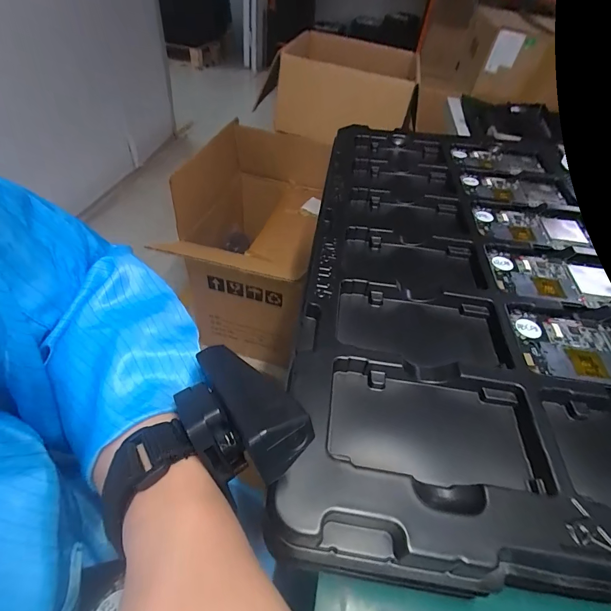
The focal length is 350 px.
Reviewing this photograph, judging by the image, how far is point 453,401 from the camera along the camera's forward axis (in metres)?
0.26

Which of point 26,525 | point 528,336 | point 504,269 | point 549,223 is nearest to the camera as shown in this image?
point 26,525

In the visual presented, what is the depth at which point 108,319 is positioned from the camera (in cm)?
19.8

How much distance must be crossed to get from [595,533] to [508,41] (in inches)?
53.40

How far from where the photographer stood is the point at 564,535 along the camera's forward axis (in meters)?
0.18

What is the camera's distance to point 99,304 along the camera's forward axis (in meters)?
0.20

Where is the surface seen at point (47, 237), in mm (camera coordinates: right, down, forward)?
(-144, -38, 194)

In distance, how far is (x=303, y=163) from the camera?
1139mm

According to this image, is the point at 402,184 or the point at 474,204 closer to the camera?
the point at 474,204

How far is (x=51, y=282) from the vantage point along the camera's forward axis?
19.5 centimetres

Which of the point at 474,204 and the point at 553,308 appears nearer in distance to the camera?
the point at 553,308

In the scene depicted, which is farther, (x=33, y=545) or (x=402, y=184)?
(x=402, y=184)

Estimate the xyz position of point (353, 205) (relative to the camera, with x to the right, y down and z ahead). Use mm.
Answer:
(61, -127, 441)

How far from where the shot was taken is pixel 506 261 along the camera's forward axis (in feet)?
1.15

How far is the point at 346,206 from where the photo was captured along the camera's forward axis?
1.456 ft

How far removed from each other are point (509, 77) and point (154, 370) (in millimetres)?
1433

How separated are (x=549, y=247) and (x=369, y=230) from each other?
19.1 cm

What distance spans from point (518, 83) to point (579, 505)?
1374mm

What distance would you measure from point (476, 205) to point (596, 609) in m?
0.37

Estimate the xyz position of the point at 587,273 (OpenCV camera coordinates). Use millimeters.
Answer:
(278, -32, 342)

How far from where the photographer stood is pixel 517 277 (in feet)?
1.10

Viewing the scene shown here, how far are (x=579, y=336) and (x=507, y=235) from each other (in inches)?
5.44

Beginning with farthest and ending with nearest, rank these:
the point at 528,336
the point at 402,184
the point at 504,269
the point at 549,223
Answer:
the point at 402,184 > the point at 549,223 > the point at 504,269 > the point at 528,336
